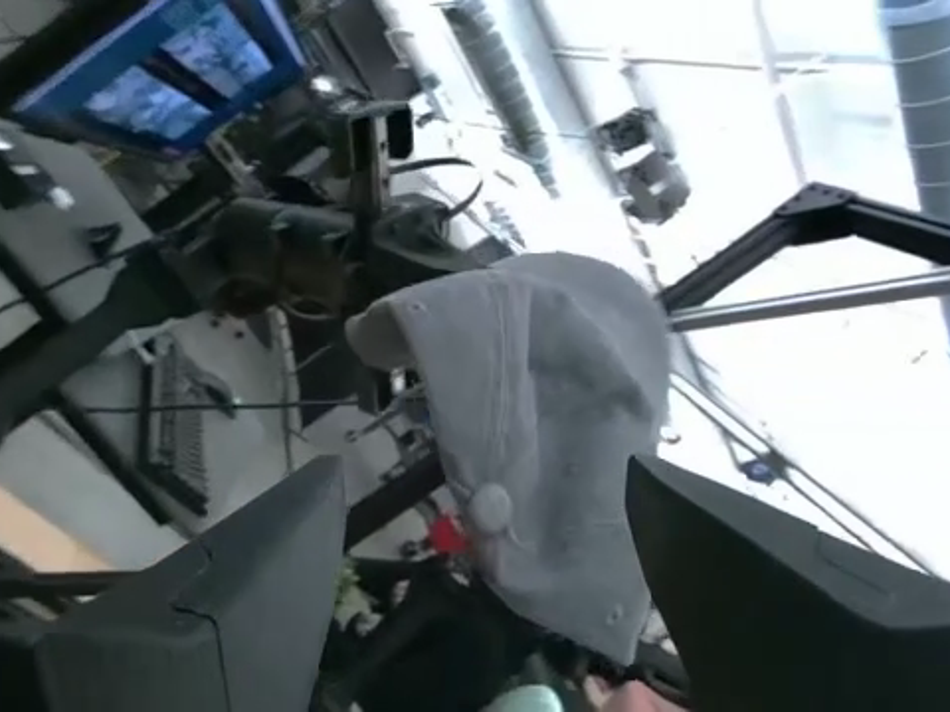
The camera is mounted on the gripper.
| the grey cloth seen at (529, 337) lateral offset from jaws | 3 centimeters to the right |
